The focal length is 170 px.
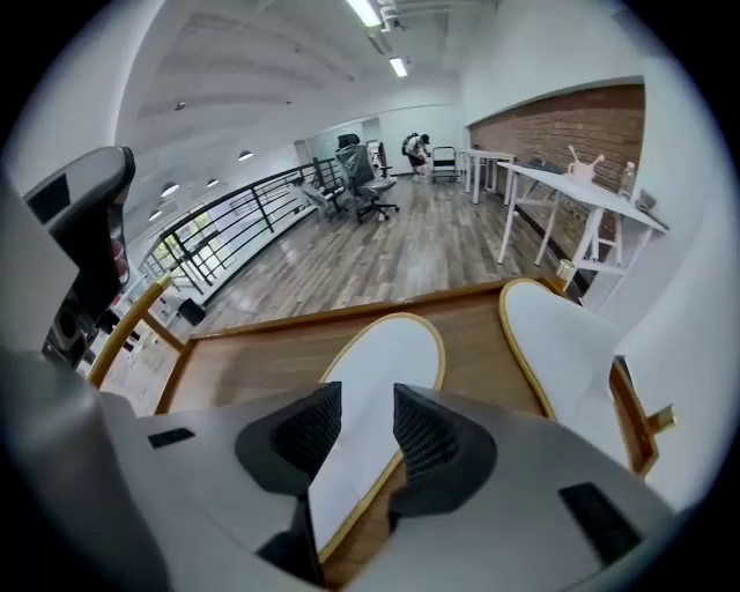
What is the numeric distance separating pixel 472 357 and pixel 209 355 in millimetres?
385

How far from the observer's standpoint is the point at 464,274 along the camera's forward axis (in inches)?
47.44

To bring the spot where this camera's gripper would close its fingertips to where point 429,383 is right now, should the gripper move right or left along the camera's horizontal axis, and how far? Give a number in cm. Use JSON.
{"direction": "right", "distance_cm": 6.1}

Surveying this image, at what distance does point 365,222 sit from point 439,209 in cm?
108.2

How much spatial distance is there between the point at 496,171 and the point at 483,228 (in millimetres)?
1829

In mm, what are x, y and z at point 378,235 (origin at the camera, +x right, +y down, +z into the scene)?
(153, -749, 1948)

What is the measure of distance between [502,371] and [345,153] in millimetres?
2735

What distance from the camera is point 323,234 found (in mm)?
2363

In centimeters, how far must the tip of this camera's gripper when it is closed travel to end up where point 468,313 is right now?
16.4

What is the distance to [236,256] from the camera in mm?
2312

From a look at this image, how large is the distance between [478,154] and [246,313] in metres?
3.434

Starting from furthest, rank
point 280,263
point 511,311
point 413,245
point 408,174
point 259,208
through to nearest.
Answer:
1. point 408,174
2. point 259,208
3. point 280,263
4. point 413,245
5. point 511,311

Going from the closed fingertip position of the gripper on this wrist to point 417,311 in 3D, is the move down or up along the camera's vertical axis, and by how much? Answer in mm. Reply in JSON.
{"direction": "up", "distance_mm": 38}

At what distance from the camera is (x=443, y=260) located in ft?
4.513

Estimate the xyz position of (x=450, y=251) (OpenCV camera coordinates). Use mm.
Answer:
(764, -434, 1446)

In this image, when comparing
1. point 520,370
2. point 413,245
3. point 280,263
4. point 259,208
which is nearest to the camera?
point 520,370

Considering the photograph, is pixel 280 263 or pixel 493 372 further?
pixel 280 263

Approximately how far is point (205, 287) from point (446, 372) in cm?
277.8

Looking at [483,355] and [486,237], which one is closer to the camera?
[483,355]

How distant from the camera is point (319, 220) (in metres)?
2.926

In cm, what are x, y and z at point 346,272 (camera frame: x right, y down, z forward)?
(-17.2, -24.5, 153.8)

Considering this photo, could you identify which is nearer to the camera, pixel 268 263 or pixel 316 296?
pixel 316 296

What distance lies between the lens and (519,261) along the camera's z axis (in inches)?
45.86

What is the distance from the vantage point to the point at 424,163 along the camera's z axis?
3552mm

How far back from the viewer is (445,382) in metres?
0.151

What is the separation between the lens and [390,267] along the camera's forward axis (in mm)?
1447

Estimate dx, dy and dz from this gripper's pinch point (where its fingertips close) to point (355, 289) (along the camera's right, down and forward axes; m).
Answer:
(-0.070, -0.130, 1.234)
